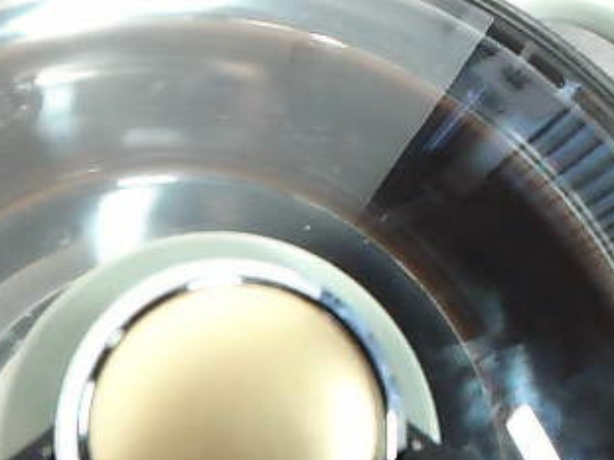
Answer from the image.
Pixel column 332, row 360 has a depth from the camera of 11 cm.
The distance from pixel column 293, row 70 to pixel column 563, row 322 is 8 cm.
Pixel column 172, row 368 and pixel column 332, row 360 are 2 cm apart.
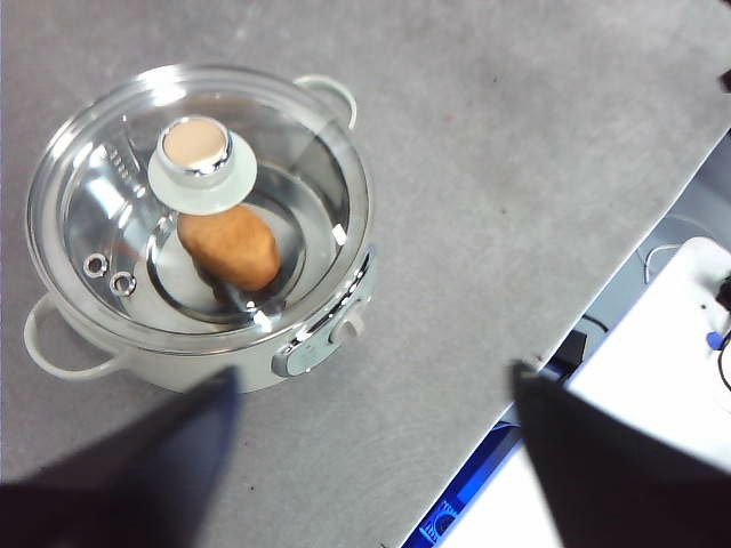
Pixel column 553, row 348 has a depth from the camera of 51 cm.
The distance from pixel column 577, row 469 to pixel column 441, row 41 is 65 cm.
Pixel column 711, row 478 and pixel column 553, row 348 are 46 cm apart.
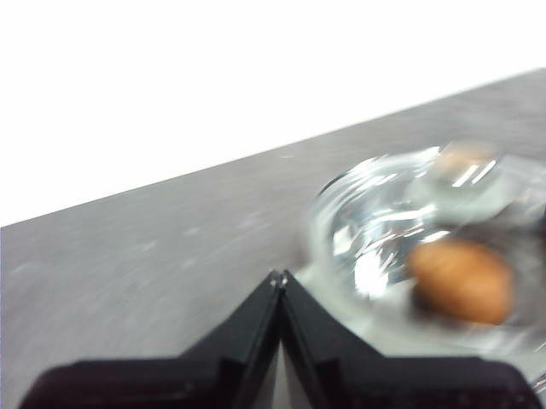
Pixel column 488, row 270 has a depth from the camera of 31 cm.
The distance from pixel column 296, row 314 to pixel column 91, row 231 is 62 cm.
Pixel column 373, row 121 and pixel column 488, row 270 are 61 cm apart.
